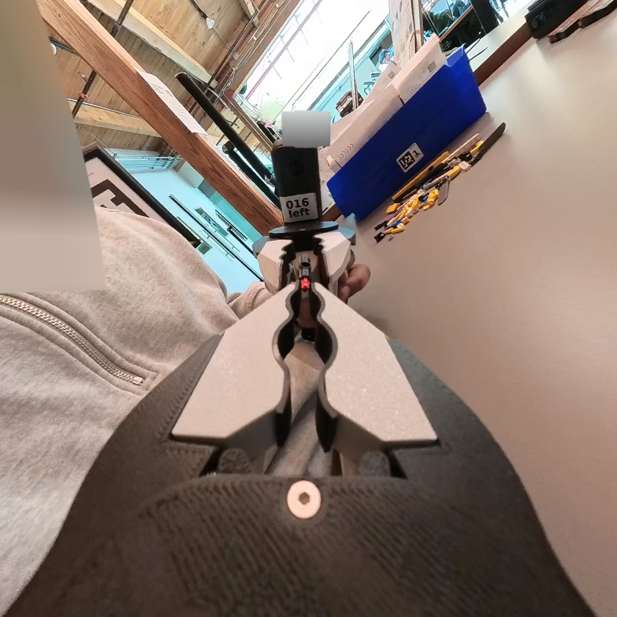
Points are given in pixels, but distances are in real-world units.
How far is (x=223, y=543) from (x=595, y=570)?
0.118m

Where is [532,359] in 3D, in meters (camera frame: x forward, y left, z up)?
(0.142, -0.114, -0.026)

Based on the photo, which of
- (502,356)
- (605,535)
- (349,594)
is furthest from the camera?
(502,356)

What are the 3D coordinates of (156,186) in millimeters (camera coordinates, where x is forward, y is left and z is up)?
(4619, 2557, 2041)

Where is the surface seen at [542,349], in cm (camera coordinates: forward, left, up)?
(14.2, -11.9, -2.1)

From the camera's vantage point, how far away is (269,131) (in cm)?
148.8

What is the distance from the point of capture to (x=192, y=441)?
0.207ft

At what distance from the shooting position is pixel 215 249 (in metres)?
4.902

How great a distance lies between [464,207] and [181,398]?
0.330 metres

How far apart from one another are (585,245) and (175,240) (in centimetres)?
38.4

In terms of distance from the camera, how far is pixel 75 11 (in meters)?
1.437

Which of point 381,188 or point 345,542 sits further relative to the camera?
point 381,188

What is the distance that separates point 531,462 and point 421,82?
54.5cm

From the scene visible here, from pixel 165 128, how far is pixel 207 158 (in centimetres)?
28.8

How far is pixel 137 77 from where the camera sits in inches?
61.27

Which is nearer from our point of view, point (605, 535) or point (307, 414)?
point (605, 535)

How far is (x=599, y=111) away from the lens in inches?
9.56

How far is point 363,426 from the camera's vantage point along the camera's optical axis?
0.218 ft

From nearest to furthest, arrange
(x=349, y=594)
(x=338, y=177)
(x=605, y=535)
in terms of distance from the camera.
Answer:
(x=349, y=594) < (x=605, y=535) < (x=338, y=177)

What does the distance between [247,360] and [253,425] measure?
0.88 inches

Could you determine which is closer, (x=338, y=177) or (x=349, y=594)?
(x=349, y=594)

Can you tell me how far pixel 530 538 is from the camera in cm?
4.9

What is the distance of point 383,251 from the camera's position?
37.6 cm
